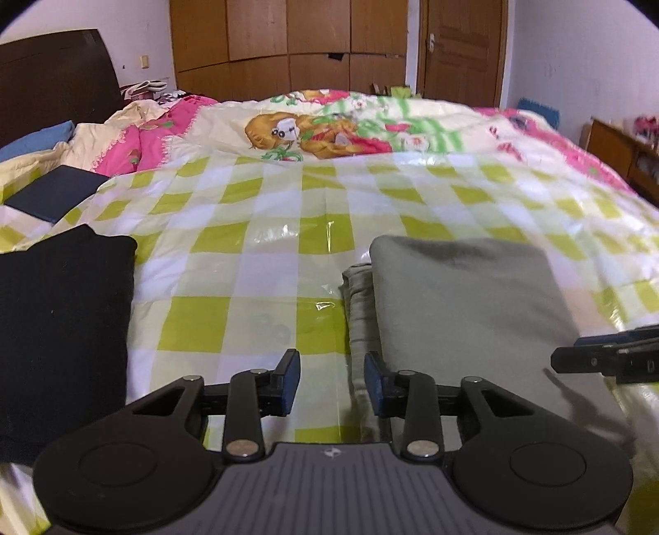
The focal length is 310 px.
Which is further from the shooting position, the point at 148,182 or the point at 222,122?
the point at 222,122

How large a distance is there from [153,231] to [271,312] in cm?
20.6

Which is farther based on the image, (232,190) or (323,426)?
(232,190)

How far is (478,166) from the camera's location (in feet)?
1.642

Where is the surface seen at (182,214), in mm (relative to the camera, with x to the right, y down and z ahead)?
(-188, -89, 349)

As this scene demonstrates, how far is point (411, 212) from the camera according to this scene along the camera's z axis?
342 mm

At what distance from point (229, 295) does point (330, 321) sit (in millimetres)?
88

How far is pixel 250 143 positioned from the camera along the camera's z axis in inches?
24.93

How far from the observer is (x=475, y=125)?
681mm

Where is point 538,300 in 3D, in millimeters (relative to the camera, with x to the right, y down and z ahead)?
(173, 12, 215)

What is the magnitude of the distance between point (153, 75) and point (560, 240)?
7.053 feet

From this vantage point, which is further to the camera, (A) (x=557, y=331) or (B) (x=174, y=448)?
(A) (x=557, y=331)

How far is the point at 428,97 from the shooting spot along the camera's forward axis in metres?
2.327

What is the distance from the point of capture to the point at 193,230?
31.7cm

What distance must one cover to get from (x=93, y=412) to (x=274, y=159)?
53.4 cm

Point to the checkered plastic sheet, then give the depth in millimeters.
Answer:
(255, 264), 275 millimeters

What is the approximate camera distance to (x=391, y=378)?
0.106m

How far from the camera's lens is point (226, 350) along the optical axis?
0.691 ft
